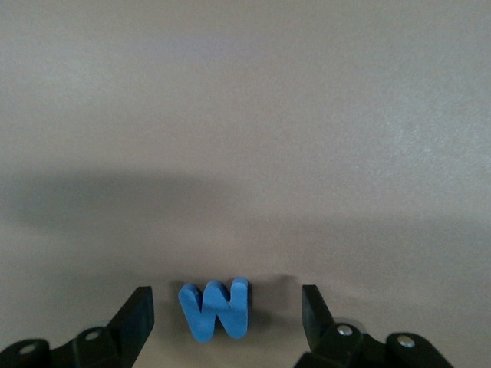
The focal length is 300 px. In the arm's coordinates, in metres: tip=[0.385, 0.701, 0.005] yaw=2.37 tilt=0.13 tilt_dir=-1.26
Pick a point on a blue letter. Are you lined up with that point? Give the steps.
Blue letter: at (231, 308)
Where the gripper would land: (227, 293)
Offset right in the picture ≈ 0.002 m
Offset up in the picture ≈ -0.008 m
Picture right, in the arm's axes = (cos(yaw), sin(yaw)) = (cos(2.37), sin(2.37)) = (-0.717, 0.697)
Picture up, in the arm's axes = (-sin(yaw), cos(yaw)) = (-0.697, -0.717)
Move = offset right × picture right + offset up × picture up = 0.002 × (-0.717, 0.697) + (-0.008) × (-0.697, -0.717) = (0.004, 0.007) m
Goal = tip + move = (0.385, 0.701) + (0.004, 0.007) = (0.389, 0.708) m
Distance to move = √(0.004² + 0.007²) = 0.008 m
Lined up (within 0.02 m)? 0.008 < 0.02, so yes
